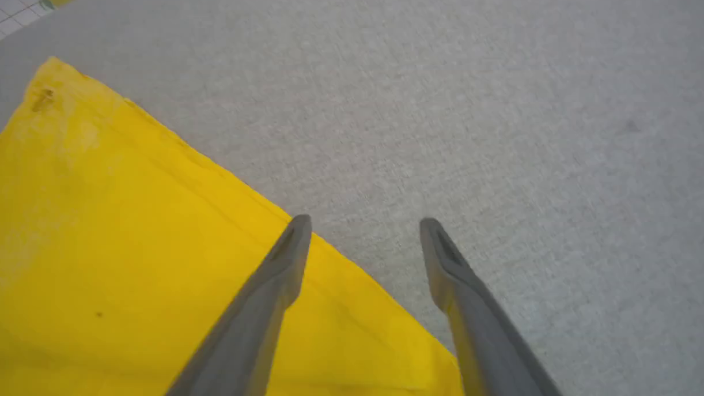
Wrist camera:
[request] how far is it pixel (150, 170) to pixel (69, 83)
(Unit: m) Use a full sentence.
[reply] Measured in 3D, the distance from pixel (150, 170) to pixel (69, 83) is 0.104m.
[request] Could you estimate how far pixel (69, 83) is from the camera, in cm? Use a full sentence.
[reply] The distance between the lens and pixel (69, 83) is 18.4cm.
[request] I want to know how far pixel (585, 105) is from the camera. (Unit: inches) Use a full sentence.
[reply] From the viewpoint of this photo, pixel (585, 105) is 5.9in away.
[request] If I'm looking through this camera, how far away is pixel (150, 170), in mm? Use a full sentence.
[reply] Seen from the camera, pixel (150, 170) lies at a depth of 157mm.
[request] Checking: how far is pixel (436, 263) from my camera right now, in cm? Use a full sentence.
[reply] Seen from the camera, pixel (436, 263) lies at a depth of 8.8cm.
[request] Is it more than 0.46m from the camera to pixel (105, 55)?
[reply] No.
